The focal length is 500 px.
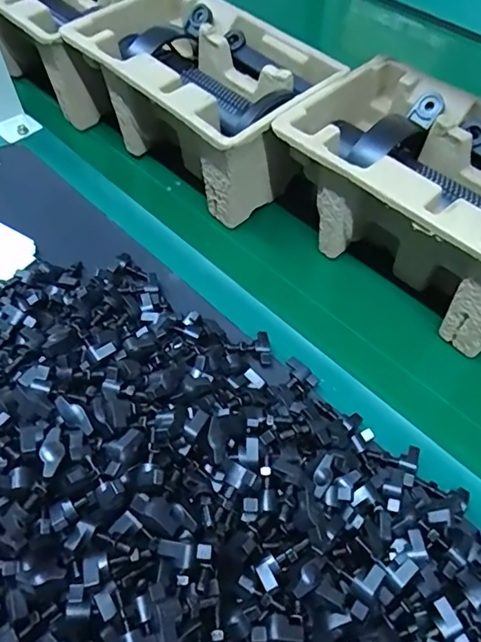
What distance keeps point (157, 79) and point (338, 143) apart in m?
0.155

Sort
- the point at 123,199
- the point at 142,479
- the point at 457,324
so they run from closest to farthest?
1. the point at 142,479
2. the point at 457,324
3. the point at 123,199

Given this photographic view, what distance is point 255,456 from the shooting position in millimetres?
284

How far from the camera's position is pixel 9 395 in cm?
28.4

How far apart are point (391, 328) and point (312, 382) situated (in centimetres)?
12.3

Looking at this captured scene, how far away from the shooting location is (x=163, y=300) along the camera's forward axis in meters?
0.399

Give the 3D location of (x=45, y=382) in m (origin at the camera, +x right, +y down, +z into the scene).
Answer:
(-0.112, 0.035, 0.291)

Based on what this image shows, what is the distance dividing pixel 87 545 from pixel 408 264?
31.1cm

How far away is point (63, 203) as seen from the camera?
462mm

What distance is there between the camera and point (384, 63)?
1.386ft

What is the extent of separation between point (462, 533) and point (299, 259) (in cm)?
25.1

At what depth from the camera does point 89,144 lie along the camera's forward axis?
54.8cm

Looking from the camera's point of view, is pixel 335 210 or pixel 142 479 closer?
pixel 142 479

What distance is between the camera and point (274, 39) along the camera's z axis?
1.494 feet

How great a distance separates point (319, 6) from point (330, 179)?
556 mm

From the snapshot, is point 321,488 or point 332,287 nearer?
point 321,488

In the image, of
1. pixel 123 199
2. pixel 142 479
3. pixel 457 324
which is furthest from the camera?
pixel 123 199

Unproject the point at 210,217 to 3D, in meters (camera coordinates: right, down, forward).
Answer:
(-0.028, -0.097, 0.471)

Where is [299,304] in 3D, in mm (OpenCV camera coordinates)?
(54, -15, 462)

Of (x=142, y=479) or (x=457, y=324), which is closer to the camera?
(x=142, y=479)

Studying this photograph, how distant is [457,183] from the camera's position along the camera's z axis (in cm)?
39.8

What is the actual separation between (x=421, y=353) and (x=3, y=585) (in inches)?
13.53

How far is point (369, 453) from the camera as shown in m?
0.329
